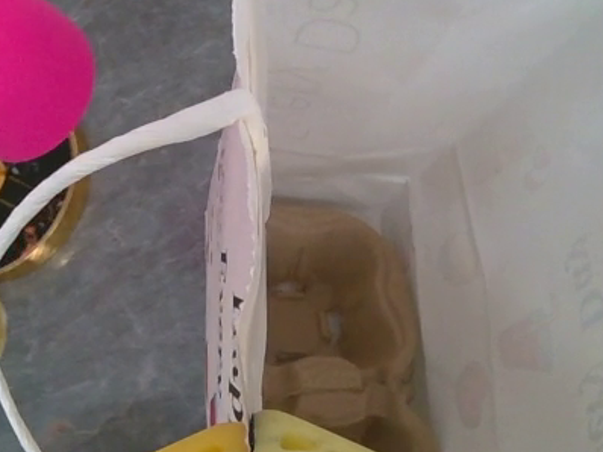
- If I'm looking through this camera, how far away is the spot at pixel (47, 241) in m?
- 0.413 m
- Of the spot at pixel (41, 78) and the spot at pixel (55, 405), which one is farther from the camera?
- the spot at pixel (55, 405)
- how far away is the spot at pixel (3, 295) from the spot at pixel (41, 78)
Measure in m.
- 0.233 m
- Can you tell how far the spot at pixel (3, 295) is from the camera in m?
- 0.428 m
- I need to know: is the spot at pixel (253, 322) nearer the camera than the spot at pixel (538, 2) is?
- yes
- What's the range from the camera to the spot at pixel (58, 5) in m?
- 0.485 m
